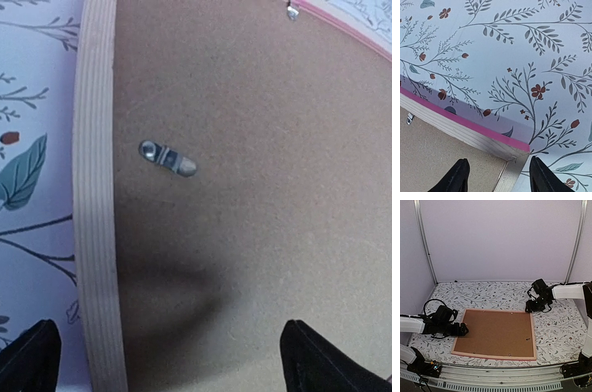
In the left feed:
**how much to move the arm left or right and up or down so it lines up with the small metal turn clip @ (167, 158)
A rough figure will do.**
0 inches to the left / 2 inches up

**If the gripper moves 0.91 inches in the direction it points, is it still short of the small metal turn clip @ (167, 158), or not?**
yes

